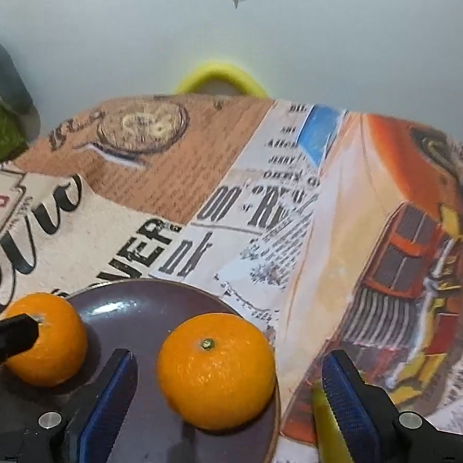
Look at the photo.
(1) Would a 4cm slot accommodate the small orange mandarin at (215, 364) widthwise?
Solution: No
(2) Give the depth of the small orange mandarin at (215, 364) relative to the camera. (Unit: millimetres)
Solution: 158
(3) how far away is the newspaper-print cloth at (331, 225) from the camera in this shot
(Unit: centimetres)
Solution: 28
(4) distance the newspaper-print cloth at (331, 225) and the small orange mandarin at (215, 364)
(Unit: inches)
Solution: 7
